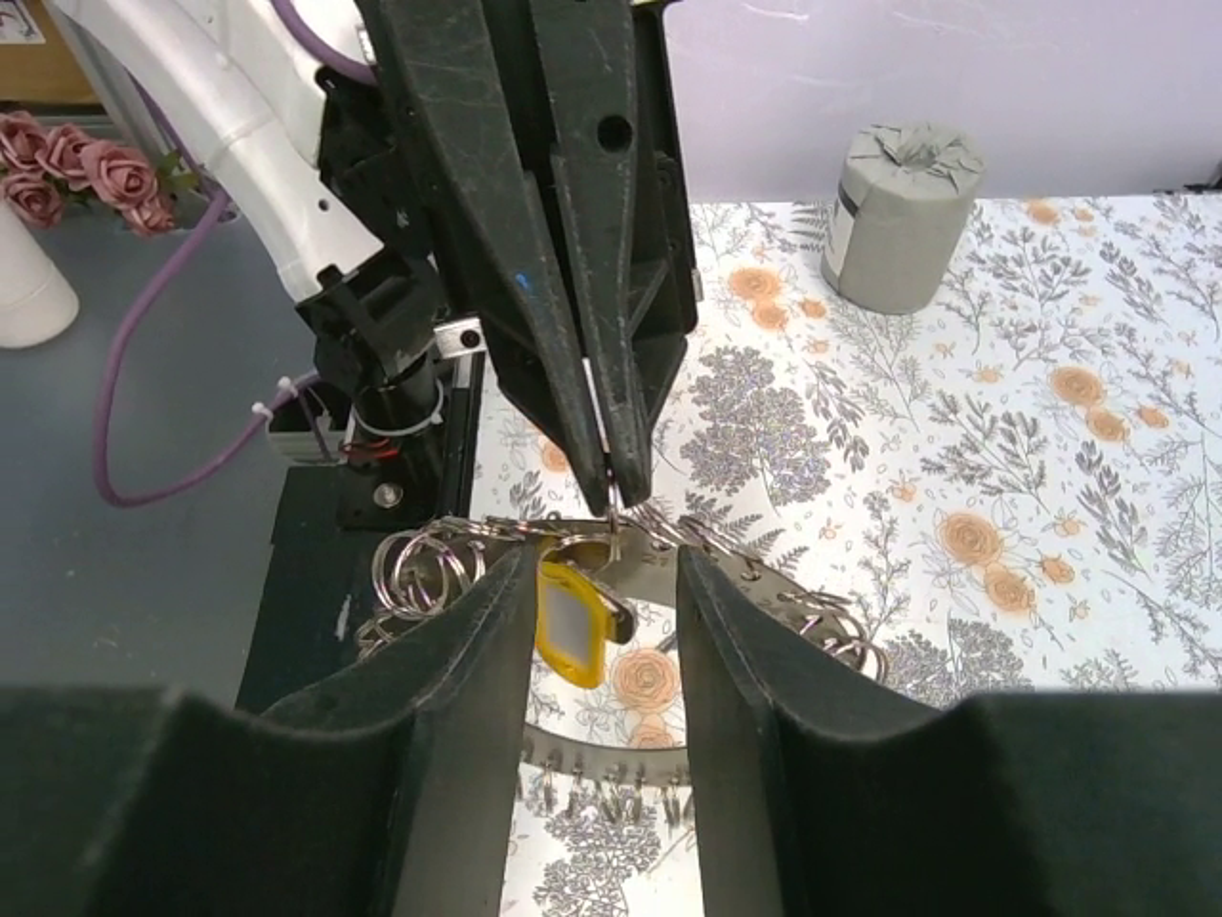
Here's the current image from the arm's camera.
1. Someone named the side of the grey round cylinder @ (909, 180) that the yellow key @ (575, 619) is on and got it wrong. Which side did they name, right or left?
right
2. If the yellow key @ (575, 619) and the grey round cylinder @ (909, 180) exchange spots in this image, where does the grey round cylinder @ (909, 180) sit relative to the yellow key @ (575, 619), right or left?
left
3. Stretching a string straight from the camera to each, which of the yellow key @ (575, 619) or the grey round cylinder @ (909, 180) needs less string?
the yellow key
